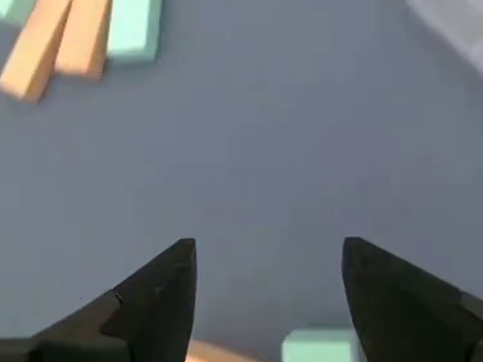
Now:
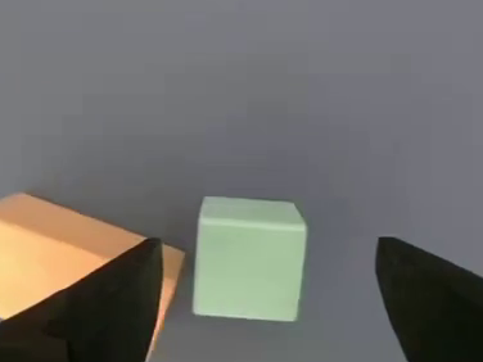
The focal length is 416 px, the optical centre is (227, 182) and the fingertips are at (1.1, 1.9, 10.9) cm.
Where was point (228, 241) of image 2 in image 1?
[304, 359]
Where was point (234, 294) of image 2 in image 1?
out of view
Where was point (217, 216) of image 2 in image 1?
[296, 340]
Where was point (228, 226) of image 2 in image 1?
[302, 347]
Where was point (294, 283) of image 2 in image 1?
out of view
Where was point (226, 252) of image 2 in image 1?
out of view
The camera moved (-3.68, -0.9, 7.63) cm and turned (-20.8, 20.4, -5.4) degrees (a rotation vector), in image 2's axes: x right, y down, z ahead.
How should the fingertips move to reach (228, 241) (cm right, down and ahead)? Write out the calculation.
In image 1: (304, 359)
Lens distortion: small
Without the rotation = (304, 359) rotated by (20.8, -20.4, 5.4) degrees = (144, 197)
Parallax in x = 144 - 228 = -84 px
Pixels from centre = 144 - 227 = -83 px
Depth = (focal length * move right - pixels from centre * move ahead) / parallax = (416 * (-3.68) - (-83) * 7.63) / (-84) = (-1530.88 - (-633.29)) / (-84) = -897.59 / (-84) = 10.7 cm
Right of the camera = (x - centre x) * depth / focal length = (228 - 227) * 10.7 / 416 = 0.0 cm
Down from the camera = (y - centre y) * depth / focal length = (241 - 182) * 10.7 / 416 = 1.5 cm
Offset = (right, down, depth) - fingertips = (0.0, 1.5, 10.7) - (1.1, 1.9, 10.9) = (-1.1, -0.4, -0.2) cm
Between the fingers? yes
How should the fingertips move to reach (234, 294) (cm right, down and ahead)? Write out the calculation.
In image 1: out of view, so can't triangulate
Depth by eye ~ 11.1 cm
Right of the camera = (x - centre x) * depth / focal length = (234 - 227) * 11.1 / 416 = 0.2 cm
Down from the camera = (y - centre y) * depth / focal length = (294 - 182) * 11.1 / 416 = 3.0 cm
Offset = (right, down, depth) - fingertips = (0.2, 3.0, 11.1) - (1.1, 1.9, 10.9) = (-0.9, 1.1, 0.2) cm
Between the fingers? maybe
